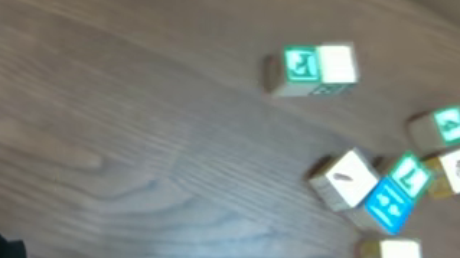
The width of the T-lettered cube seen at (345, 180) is 4 cm.
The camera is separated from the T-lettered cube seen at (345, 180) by 34 cm.
